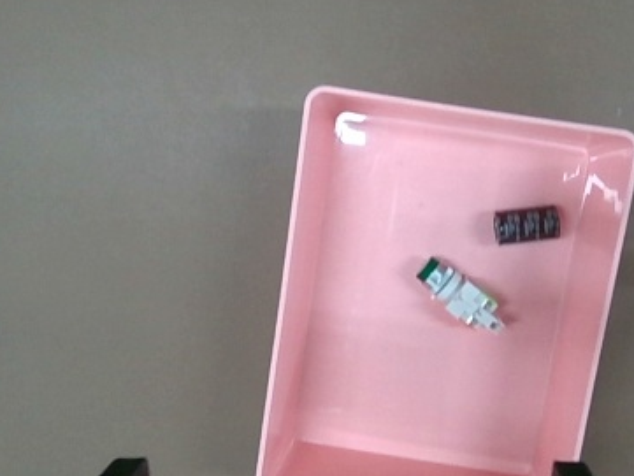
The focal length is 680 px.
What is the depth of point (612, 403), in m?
0.610
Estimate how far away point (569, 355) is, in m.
0.560
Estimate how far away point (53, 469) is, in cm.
62.8
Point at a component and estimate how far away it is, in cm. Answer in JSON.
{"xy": [448, 285], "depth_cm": 57.8}
